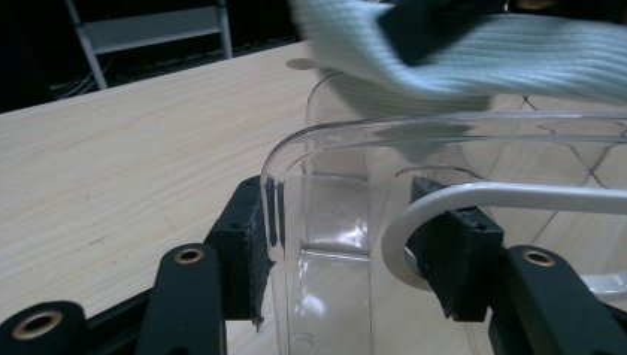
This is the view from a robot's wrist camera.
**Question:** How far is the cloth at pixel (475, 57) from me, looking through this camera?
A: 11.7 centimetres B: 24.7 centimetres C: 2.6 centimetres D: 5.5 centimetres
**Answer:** A

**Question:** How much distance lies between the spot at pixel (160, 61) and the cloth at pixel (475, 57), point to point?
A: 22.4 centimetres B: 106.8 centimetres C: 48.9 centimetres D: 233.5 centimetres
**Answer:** D

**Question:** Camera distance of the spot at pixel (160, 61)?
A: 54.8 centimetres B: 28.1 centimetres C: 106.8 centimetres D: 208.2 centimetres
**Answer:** D

